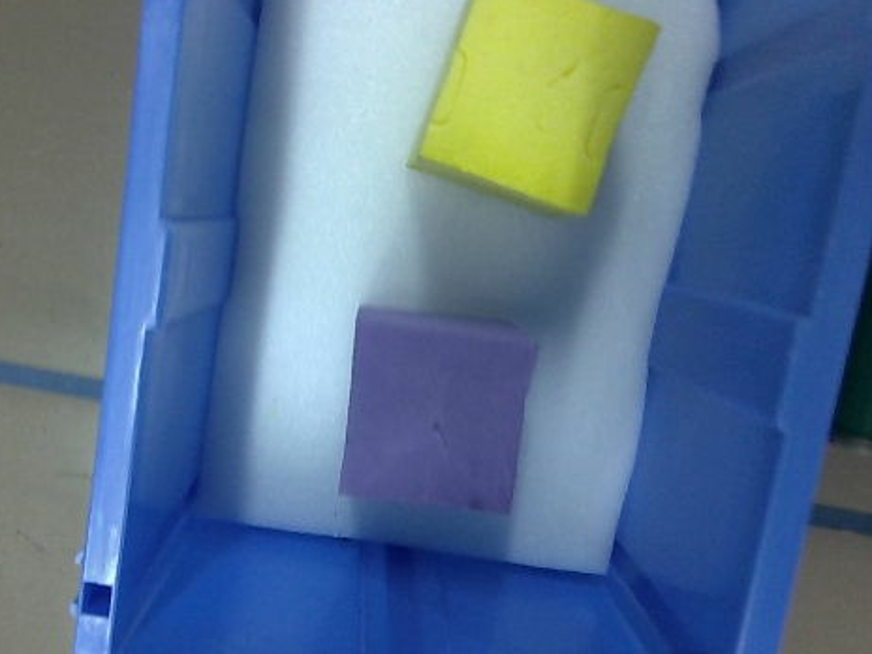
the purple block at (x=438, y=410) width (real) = 5.8 centimetres
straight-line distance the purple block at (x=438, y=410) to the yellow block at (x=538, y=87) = 10.7 centimetres
